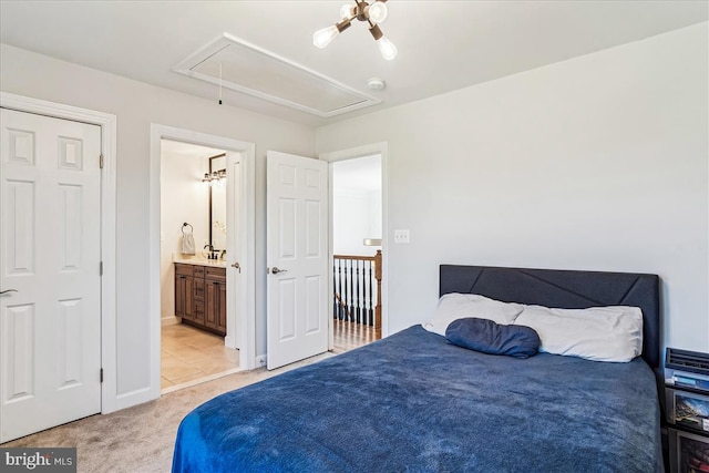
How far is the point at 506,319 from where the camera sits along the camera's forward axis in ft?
7.82

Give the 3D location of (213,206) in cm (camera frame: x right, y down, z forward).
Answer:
(-219, -46, 588)

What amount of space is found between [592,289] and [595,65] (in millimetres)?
1445

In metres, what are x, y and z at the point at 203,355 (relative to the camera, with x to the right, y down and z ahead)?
(-1.62, 1.27, 4.04)

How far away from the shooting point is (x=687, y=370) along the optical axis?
187 cm

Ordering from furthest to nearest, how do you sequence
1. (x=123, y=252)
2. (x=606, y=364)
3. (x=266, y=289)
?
(x=266, y=289) > (x=123, y=252) > (x=606, y=364)

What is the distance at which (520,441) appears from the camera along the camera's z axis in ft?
3.93

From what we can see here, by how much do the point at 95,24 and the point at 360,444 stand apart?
2.52m

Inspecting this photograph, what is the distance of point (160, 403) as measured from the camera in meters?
2.87

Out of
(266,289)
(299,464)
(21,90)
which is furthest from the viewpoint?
(266,289)

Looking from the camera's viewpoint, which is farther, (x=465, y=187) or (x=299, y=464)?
(x=465, y=187)

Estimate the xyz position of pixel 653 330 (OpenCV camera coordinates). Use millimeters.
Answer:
(1727, 545, 2188)

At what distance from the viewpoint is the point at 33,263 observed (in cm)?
244

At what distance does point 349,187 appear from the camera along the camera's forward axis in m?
9.45

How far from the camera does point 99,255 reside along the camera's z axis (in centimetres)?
271

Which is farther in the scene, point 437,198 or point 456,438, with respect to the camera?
point 437,198

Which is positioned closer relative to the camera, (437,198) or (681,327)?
(681,327)

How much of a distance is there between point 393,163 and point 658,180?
1.94m

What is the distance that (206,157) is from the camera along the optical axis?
19.1 feet

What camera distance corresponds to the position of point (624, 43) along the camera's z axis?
2.33 metres

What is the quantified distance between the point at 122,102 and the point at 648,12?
3.37m

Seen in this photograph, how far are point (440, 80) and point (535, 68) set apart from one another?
0.66 meters

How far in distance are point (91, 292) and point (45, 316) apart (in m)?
0.28
